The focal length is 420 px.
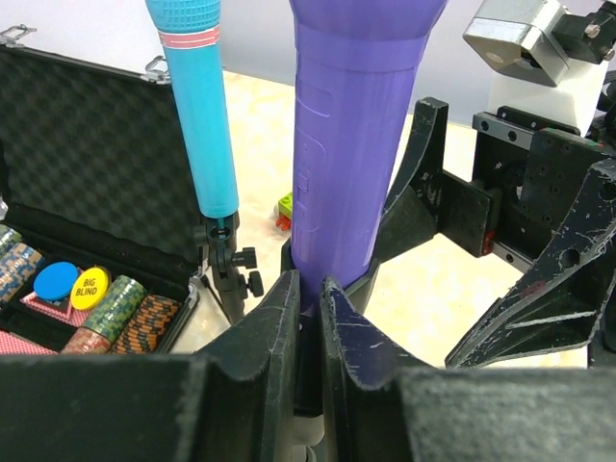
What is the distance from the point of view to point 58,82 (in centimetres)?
43.1

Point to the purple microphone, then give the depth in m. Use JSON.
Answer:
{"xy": [353, 135], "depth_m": 0.117}

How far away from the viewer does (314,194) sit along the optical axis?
13.5 centimetres

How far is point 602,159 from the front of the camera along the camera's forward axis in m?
0.187

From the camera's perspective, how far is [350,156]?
12.2cm

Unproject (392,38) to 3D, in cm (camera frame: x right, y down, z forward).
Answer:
(2.0, -4.6, 9.8)

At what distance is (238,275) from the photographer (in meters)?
0.322

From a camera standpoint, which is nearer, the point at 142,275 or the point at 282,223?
the point at 142,275

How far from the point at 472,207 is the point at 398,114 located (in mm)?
176

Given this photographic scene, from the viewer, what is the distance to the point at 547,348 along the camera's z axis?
0.711 feet

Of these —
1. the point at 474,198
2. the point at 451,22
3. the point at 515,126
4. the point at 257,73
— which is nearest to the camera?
the point at 515,126

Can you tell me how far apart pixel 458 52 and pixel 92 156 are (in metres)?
0.585

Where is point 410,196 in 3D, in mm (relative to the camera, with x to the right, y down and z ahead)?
(68, -23, 275)

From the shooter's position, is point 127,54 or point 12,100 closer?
point 12,100

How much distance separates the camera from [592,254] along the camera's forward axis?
0.180 metres

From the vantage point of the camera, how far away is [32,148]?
19.22 inches

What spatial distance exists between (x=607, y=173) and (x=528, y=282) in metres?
0.057

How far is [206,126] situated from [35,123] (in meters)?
0.311
